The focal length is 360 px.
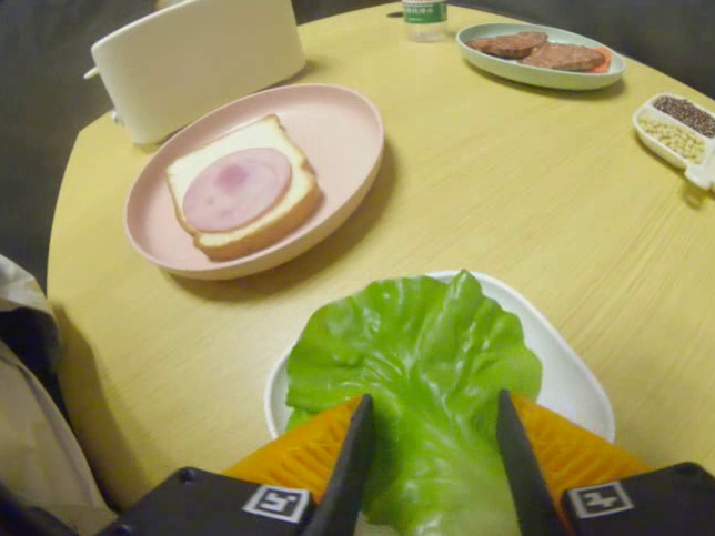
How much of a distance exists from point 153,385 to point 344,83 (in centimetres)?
38.5

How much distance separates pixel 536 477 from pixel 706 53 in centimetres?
63.9

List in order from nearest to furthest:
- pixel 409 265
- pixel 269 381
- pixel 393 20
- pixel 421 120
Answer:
1. pixel 269 381
2. pixel 409 265
3. pixel 421 120
4. pixel 393 20

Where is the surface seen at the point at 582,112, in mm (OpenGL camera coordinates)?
(210, 178, -274)

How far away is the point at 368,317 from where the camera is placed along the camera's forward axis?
168mm

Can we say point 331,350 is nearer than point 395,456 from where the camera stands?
No

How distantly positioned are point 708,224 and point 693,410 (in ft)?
0.552

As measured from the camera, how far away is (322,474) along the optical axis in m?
0.091

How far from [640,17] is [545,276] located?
58.2 centimetres

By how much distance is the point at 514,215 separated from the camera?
0.224 metres

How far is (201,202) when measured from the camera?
9.26 inches

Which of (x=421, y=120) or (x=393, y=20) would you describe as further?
(x=393, y=20)

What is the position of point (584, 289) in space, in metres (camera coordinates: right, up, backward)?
(0.132, -0.015, -0.183)

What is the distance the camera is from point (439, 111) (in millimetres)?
307

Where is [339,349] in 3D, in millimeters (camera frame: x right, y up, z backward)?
(-9, -42, -162)

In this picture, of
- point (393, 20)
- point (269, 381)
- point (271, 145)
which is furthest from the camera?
point (393, 20)

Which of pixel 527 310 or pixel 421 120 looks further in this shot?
pixel 421 120

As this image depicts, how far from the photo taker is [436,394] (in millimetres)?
138

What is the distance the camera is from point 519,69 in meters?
0.278

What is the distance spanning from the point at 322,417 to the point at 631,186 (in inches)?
10.86

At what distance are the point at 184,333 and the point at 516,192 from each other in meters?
0.255

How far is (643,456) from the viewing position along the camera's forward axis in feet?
0.392

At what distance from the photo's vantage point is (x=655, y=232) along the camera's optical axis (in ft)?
0.621
